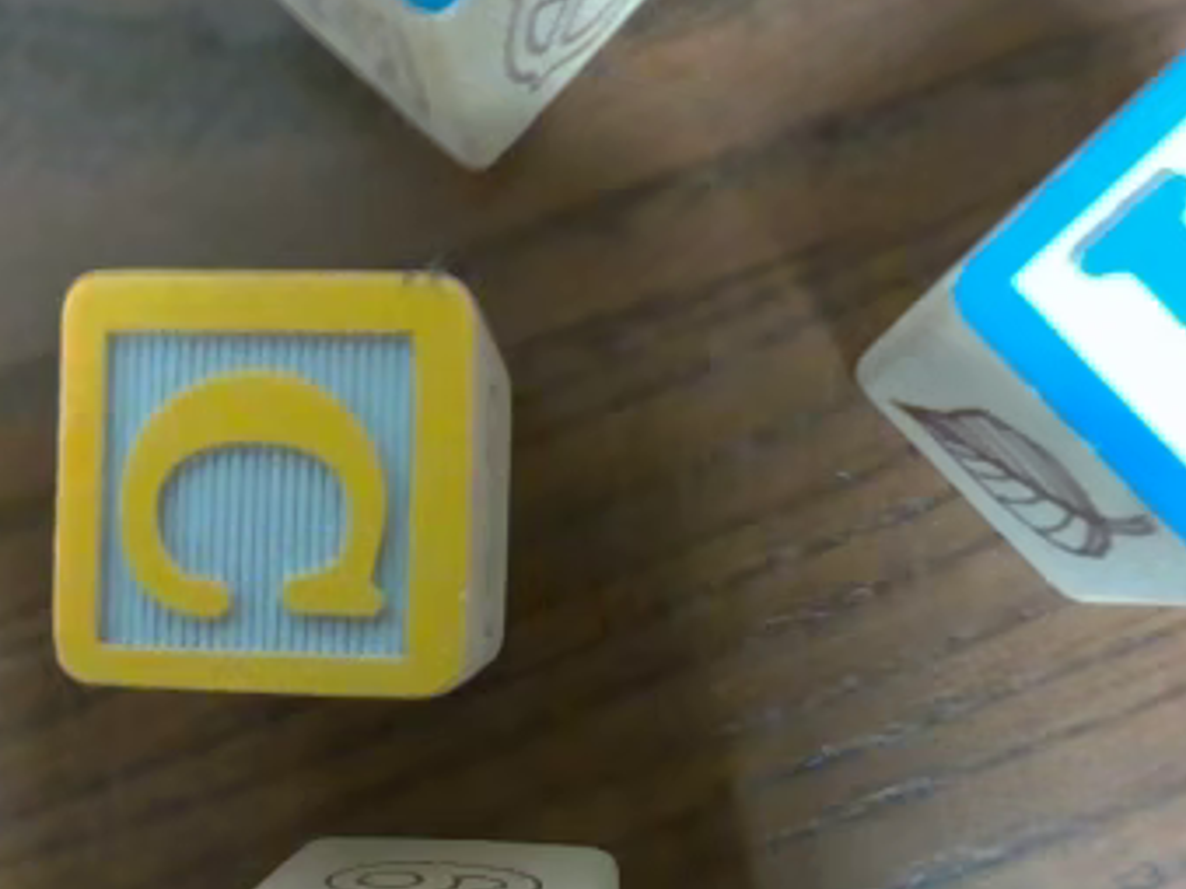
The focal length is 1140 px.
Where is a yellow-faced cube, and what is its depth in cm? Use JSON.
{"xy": [281, 397], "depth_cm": 7.9}
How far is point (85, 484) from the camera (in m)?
0.081
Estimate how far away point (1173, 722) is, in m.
0.103
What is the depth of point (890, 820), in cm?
10.5
